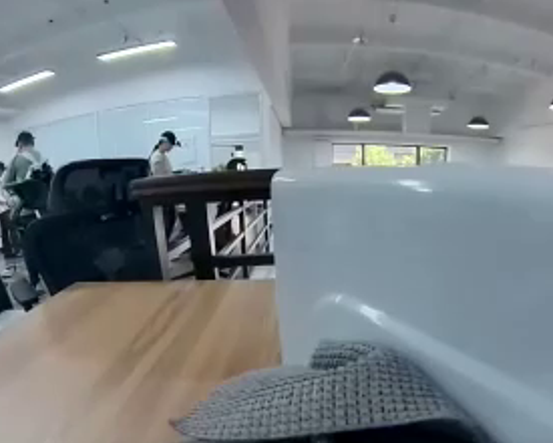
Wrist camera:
Q: Is the surface at column 326, row 282 at a shallower depth than the surface at column 87, row 387?
Options: Yes | No
A: Yes
Q: Estimate the depth separation of the surface at column 119, row 143 relative to the surface at column 457, row 224.
Options: 5.43 meters | 1.38 meters | 10.77 meters | 2.74 meters
A: 5.43 meters
Q: I'm checking: the surface at column 407, row 103 further than 9 meters from the camera?
Options: No | Yes
A: No
Q: What's the camera depth reading for the surface at column 117, row 150?
Options: 5.50 meters | 3.42 meters
A: 5.50 meters
Q: Estimate the distance from the camera to the surface at column 266, row 119.
Options: 5.40 meters | 11.40 meters
A: 5.40 meters
Q: Estimate the real-world distance between the surface at column 266, row 119 and the surface at column 407, row 103.
Options: 2.77 meters | 5.41 meters
A: 2.77 meters
